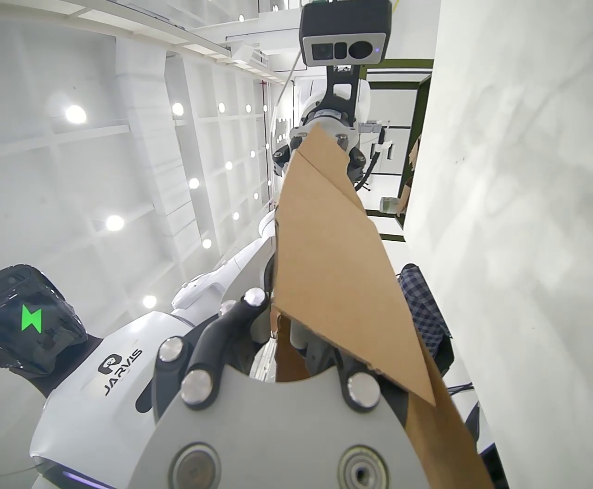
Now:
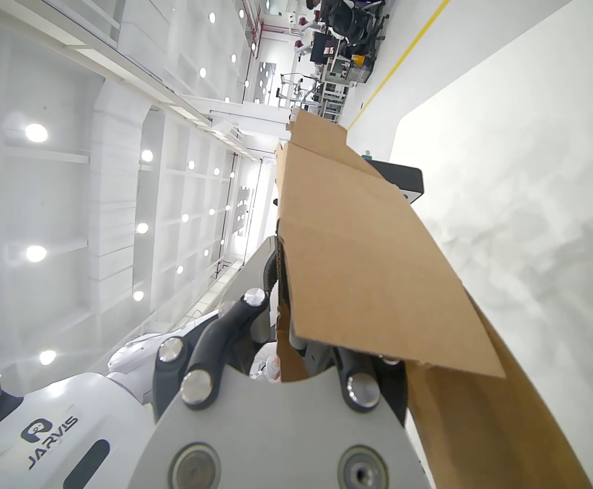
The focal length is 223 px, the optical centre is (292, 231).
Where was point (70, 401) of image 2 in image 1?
[136, 336]
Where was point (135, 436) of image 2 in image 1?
hidden
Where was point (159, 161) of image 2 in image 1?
[190, 112]
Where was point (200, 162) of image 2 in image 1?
[230, 101]
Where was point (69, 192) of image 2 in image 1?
[124, 162]
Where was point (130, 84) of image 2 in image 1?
[140, 35]
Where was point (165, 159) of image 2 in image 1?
[195, 107]
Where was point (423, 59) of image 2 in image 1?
out of view
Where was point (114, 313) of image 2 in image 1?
[192, 260]
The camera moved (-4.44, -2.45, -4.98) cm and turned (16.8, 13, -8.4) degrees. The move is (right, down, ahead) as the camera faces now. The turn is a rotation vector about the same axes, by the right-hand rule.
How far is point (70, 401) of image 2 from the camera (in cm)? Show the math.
Same point in image 1: (136, 336)
Lens distortion: too large to triangulate
Depth ≈ 28.1 cm
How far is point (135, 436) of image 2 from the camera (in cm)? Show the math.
Same point in image 1: hidden, so can't triangulate
Depth ≈ 28.9 cm
